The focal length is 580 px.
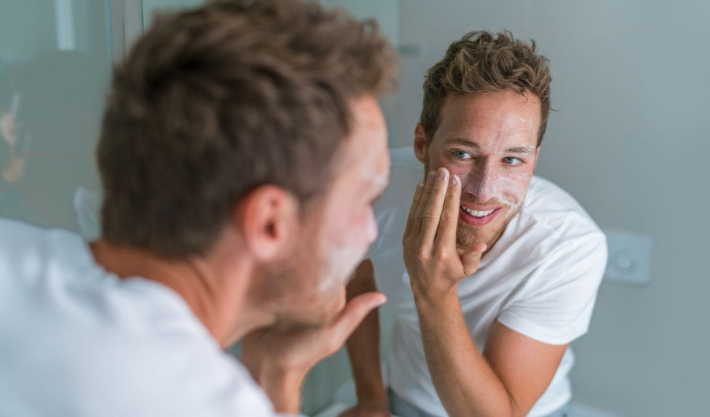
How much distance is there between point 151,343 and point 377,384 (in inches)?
32.6

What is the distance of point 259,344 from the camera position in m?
0.70

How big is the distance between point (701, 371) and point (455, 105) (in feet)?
2.75

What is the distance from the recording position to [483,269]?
1.04 meters

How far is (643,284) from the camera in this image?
4.23 ft

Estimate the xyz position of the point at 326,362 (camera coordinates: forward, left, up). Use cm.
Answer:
(155, 8, -41)

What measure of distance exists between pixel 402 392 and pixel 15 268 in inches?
34.9

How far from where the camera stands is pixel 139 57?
0.48 m

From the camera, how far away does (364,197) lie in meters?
0.54

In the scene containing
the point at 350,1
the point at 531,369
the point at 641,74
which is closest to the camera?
the point at 531,369

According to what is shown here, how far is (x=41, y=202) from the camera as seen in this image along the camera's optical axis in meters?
0.97

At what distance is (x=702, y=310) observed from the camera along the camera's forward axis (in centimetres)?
125

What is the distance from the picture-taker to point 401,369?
120 centimetres

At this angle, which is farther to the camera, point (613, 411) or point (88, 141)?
point (613, 411)

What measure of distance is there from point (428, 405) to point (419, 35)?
0.87m

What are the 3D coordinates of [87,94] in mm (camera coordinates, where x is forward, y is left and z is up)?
(994, 455, 193)

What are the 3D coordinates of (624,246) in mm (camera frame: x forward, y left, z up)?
(1294, -597, -84)

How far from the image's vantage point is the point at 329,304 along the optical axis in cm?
63

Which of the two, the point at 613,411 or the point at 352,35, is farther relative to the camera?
the point at 613,411

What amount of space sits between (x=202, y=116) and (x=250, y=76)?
0.16 feet

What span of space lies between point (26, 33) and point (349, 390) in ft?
3.36

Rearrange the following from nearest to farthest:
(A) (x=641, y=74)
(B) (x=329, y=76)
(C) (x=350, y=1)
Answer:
(B) (x=329, y=76)
(A) (x=641, y=74)
(C) (x=350, y=1)

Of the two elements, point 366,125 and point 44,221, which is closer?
point 366,125
